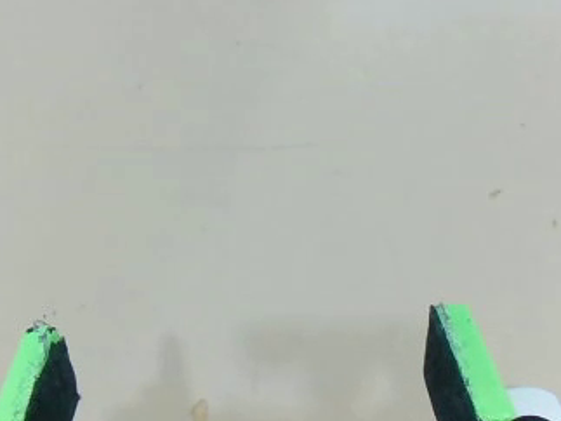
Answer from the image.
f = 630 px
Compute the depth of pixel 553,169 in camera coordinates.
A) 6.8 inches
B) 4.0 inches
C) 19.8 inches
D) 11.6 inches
D
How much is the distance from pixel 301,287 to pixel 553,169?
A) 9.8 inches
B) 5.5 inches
B
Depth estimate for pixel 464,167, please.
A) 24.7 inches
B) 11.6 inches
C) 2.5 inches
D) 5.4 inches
B
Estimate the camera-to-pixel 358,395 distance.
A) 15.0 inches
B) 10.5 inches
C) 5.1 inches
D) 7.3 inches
B
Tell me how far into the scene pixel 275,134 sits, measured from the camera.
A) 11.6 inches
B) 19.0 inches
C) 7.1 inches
A
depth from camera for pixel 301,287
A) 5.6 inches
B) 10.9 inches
B
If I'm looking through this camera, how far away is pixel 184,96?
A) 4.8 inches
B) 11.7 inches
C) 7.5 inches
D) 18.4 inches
B
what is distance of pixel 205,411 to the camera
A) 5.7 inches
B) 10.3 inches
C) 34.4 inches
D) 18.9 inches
B
